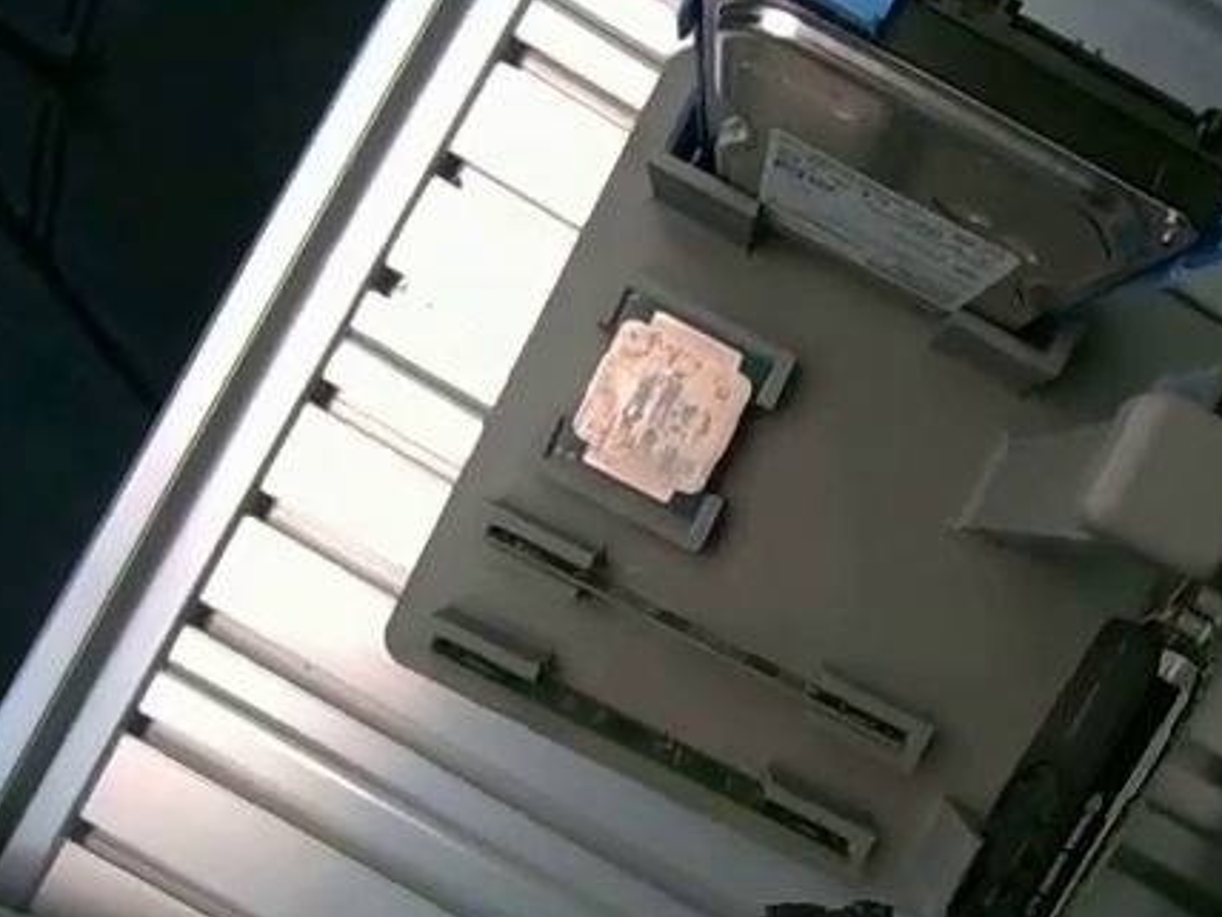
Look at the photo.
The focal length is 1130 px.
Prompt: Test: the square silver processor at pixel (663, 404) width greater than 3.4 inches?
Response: No.

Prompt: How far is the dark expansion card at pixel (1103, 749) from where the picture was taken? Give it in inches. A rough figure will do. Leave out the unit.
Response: 11

